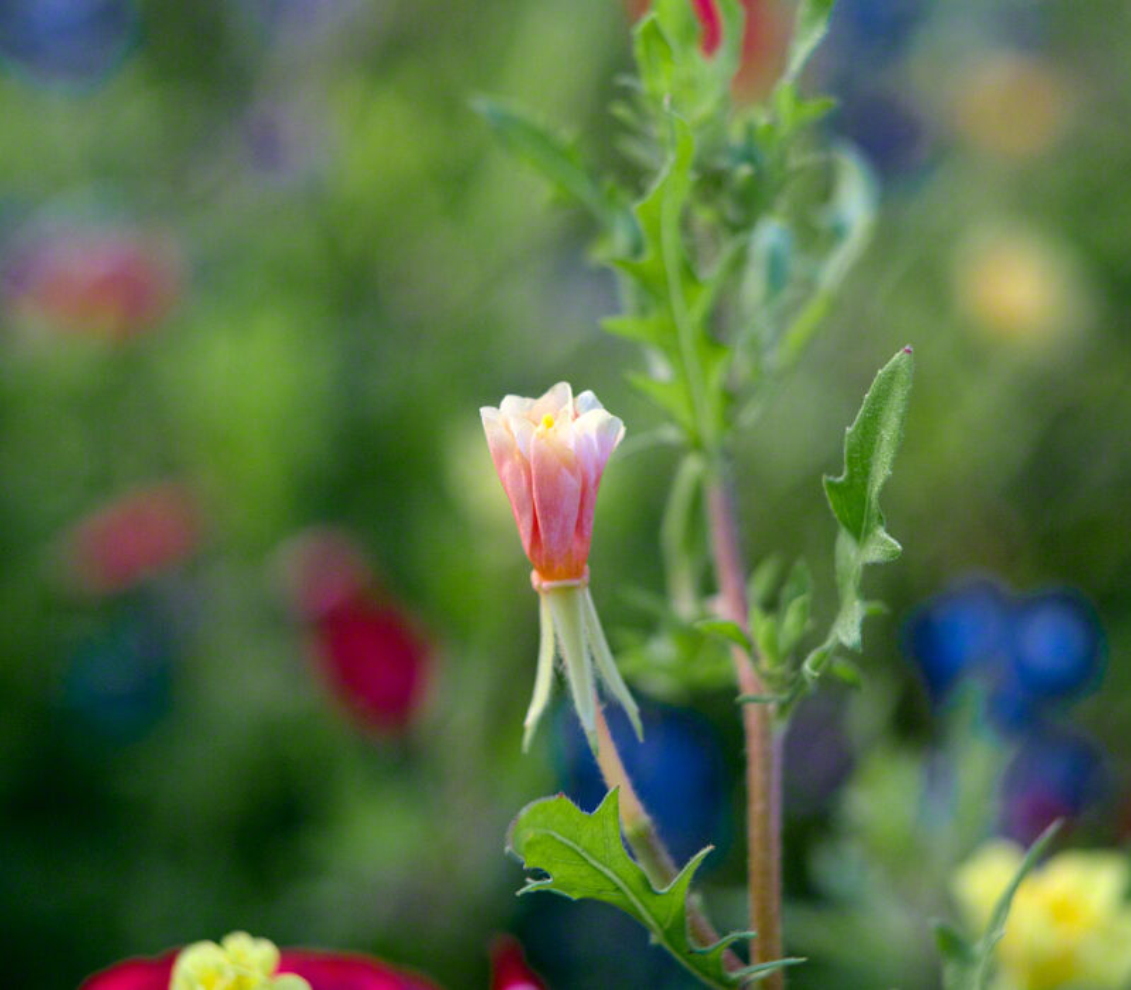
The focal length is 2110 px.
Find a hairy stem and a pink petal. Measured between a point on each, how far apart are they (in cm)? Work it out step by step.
Hairy stem: at (651, 837), depth ~ 18.2 cm
Pink petal: at (556, 505), depth ~ 17.0 cm
Difference across the image ~ 3.0 cm
Depth difference = 18.2 - 17.0 = 1.2 cm
Distance = sqrt(difference across the image**2 + depth difference**2) = sqrt(3.0**2 + 1.2**2) = 3.2 cm
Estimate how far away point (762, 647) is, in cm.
18.9
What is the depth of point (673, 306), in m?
0.205
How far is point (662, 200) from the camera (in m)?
0.193
